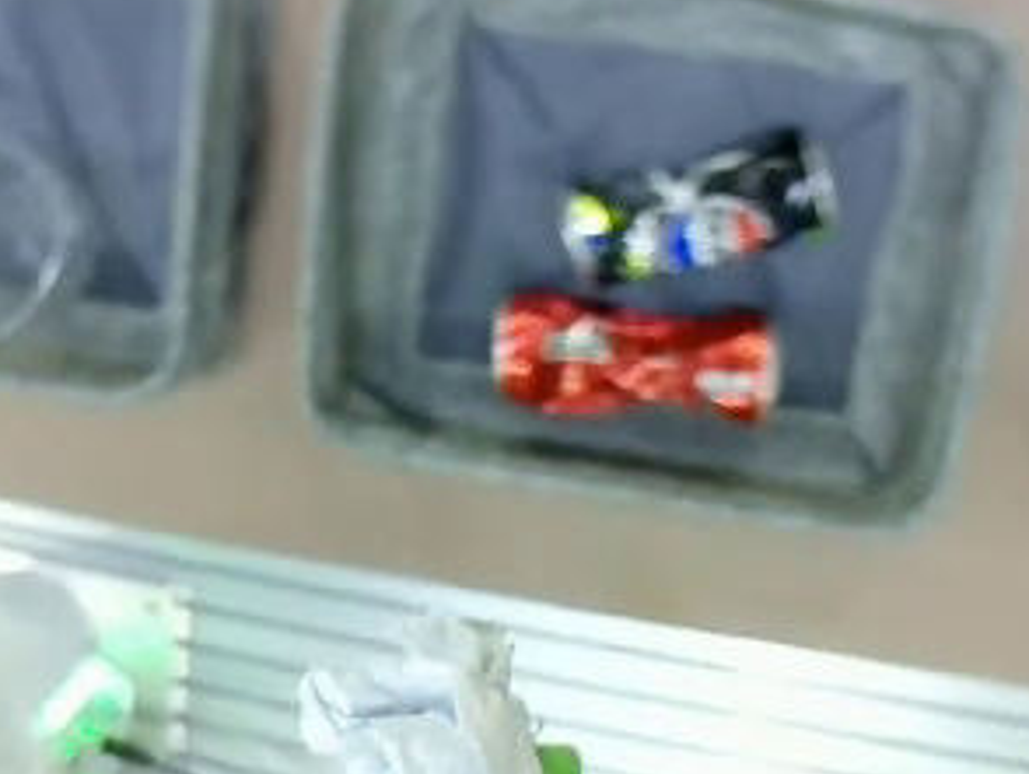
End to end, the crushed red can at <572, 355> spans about 12.2 cm.
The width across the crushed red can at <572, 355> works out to 4.2 cm.
